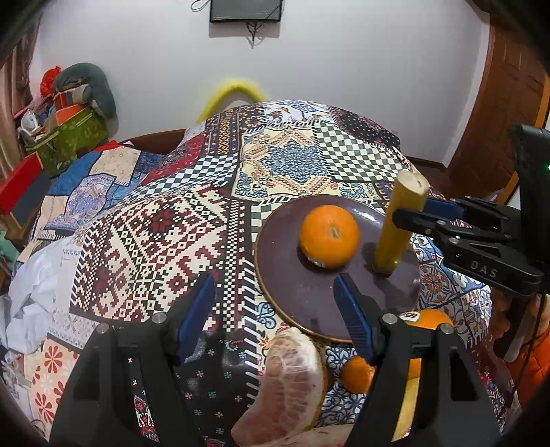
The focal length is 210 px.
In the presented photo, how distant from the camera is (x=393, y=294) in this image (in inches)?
7.52

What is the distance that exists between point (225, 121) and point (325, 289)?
1.587 ft

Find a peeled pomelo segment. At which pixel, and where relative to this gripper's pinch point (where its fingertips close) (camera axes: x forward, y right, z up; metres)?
(292,378), offset (-0.007, 0.012, -0.080)

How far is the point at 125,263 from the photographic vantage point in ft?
0.65

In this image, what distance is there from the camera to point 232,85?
108.1 centimetres

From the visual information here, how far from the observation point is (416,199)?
148 millimetres

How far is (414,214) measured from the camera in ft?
0.47

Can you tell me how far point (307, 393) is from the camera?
11.1cm

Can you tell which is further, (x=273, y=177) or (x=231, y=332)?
(x=273, y=177)

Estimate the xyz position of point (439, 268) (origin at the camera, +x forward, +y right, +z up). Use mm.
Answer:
(219, 222, -64)

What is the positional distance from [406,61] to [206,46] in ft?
4.47

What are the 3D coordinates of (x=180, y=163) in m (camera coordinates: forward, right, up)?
(0.409, -0.205, 0.124)

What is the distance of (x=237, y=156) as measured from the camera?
40.5 centimetres

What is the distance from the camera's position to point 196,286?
3.75 inches

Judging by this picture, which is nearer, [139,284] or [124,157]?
[139,284]

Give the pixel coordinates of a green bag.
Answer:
(65,137)

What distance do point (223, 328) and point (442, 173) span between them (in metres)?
2.44

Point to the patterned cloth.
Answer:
(154,233)

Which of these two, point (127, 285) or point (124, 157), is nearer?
point (127, 285)

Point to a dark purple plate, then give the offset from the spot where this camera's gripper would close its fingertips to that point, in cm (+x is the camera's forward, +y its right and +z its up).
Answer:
(309, 296), offset (6.0, 3.2, -3.6)
